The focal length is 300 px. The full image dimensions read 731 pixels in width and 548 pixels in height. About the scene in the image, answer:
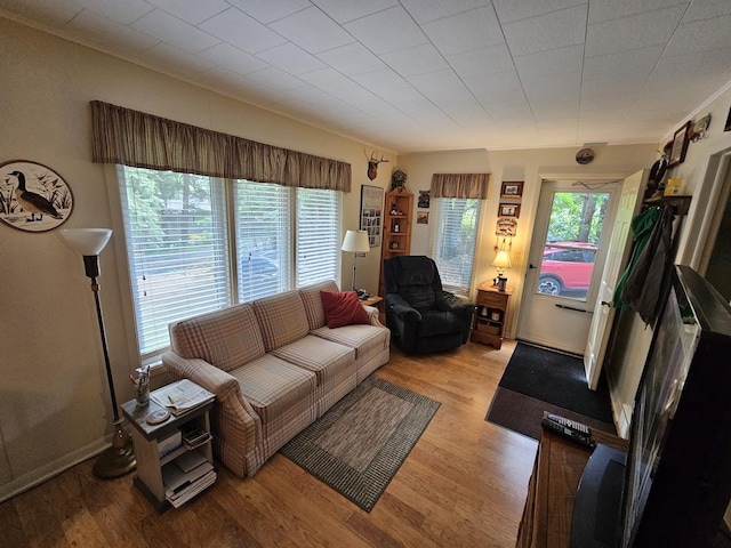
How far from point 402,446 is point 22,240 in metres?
2.54

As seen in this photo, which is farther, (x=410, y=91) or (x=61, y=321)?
(x=410, y=91)

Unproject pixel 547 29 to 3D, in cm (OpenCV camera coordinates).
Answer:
(81, -108, 134)

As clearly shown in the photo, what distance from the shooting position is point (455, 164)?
13.4ft

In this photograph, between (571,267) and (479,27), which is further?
(571,267)

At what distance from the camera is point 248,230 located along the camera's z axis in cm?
270

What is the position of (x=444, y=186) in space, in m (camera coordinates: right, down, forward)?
(1.08, -1.19, 4.11)

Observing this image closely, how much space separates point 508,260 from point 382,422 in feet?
8.27

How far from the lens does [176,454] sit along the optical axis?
5.49 ft

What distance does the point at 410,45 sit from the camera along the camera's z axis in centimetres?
152

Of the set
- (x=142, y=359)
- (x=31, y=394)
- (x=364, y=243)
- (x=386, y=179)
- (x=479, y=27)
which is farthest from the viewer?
(x=386, y=179)

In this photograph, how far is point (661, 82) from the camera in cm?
176

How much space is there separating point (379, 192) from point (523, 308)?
8.18ft

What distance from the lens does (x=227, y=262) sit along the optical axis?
2.58 m

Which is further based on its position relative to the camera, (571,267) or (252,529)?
(571,267)

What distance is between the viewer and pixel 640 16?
1.22m

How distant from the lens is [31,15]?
141 centimetres

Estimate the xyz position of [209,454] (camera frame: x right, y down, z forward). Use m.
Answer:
(-0.93, 1.08, 1.81)

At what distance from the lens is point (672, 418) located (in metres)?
0.51

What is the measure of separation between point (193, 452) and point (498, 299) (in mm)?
3364

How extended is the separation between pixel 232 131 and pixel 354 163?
1.65 meters

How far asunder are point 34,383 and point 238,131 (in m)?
2.08

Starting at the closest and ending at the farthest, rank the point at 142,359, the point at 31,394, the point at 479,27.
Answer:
1. the point at 479,27
2. the point at 31,394
3. the point at 142,359
